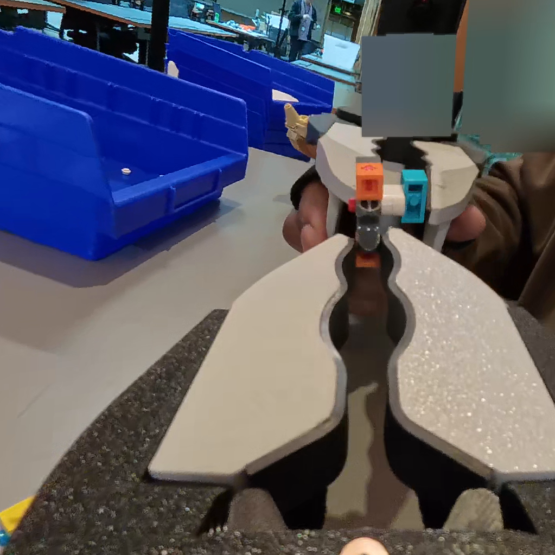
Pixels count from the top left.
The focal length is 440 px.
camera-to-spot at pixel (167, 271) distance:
34 cm
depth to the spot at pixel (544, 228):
36 cm
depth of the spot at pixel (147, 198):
33 cm
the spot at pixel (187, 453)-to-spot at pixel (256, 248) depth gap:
33 cm
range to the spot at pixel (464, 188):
16 cm
